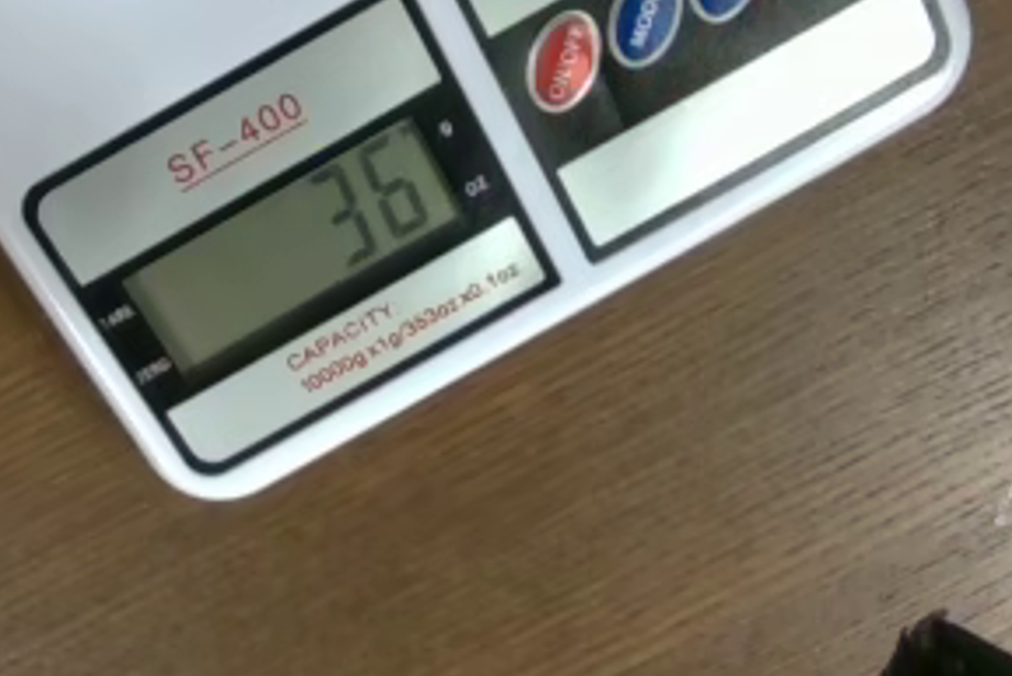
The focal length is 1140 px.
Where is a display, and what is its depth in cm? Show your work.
Location: (362, 204)
Edges: (150, 326), (434, 166)
Size in pixels = √((434 − 150)² + (326 − 166)²) = 326 px
True size ≈ 5.1 cm
Depth = focal length × true size / size in pixels = 1140 × 5.1 / 326 = 17.8 cm
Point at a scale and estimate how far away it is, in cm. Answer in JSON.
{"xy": [393, 1], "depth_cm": 17.2}
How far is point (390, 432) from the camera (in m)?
0.206
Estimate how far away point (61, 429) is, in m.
0.202
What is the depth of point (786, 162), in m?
0.186
